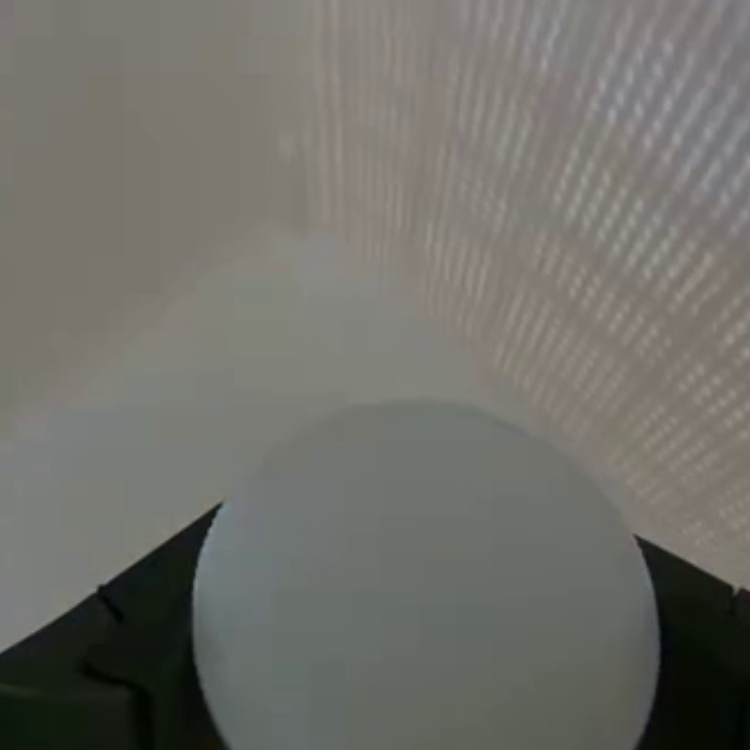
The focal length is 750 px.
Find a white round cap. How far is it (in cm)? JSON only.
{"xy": [424, 622], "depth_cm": 7.2}
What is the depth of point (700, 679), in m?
0.067
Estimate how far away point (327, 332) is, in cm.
22.5
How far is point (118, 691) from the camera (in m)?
0.056
